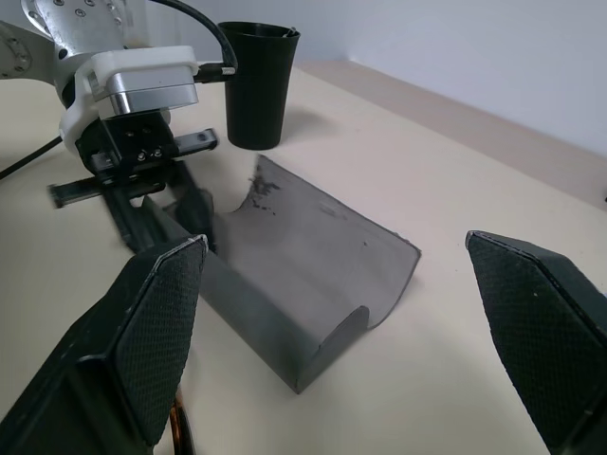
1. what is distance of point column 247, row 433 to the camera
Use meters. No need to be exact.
Roughly 0.16m
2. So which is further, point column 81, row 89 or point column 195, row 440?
Point column 81, row 89
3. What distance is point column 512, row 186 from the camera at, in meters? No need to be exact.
Roughly 0.41m
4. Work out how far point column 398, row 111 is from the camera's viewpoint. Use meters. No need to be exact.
Roughly 0.59m
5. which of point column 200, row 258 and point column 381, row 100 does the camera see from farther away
Point column 381, row 100
